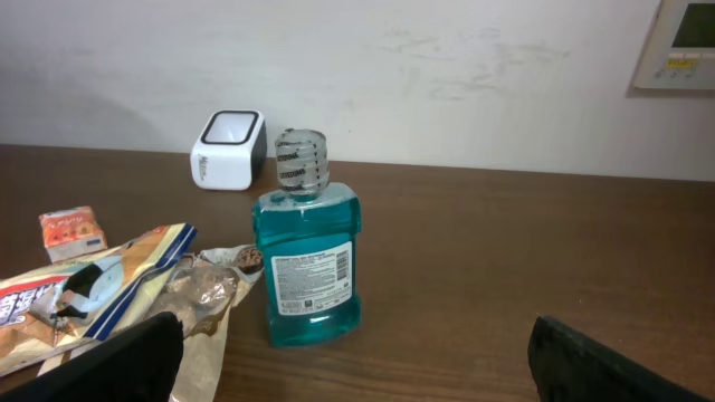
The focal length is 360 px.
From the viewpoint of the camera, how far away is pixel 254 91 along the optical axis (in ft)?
1.971

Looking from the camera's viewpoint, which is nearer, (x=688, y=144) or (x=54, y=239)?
(x=54, y=239)

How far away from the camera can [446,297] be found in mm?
345

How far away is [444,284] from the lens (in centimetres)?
36.0

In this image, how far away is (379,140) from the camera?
0.613 metres

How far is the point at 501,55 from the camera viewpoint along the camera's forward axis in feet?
1.720

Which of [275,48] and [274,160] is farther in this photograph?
[274,160]

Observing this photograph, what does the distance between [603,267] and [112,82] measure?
78.0 cm

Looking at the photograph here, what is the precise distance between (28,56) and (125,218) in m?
0.414

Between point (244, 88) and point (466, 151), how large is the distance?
384 millimetres

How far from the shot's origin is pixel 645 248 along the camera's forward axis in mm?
412

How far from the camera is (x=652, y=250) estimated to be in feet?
1.339

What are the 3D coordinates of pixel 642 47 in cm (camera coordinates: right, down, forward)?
(39.7, -21.1, 49.4)

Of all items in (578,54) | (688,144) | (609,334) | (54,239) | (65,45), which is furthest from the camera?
(65,45)

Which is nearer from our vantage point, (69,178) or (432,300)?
(432,300)

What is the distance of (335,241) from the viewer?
25.0cm

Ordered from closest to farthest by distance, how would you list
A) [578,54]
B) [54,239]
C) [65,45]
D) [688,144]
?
1. [54,239]
2. [578,54]
3. [688,144]
4. [65,45]

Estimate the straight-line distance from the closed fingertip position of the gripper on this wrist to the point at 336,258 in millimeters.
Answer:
161

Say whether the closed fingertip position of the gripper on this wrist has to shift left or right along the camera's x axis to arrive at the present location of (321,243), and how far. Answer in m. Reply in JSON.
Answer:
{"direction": "left", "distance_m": 0.022}

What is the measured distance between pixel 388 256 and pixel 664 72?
47.1cm

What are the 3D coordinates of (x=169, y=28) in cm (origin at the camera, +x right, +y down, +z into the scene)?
(-29.3, -27.3, 56.9)

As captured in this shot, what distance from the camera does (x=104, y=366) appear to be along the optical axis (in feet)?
0.220

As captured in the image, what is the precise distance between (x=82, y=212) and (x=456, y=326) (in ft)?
1.404

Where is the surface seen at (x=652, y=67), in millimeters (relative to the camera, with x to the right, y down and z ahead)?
(415, -185, 499)

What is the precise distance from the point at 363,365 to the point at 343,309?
45 mm

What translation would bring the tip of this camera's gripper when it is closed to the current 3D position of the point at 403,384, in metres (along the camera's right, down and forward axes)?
(0.037, 0.101, 0.171)

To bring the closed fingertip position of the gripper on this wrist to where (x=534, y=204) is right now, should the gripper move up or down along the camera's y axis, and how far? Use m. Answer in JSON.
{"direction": "up", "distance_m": 0.029}
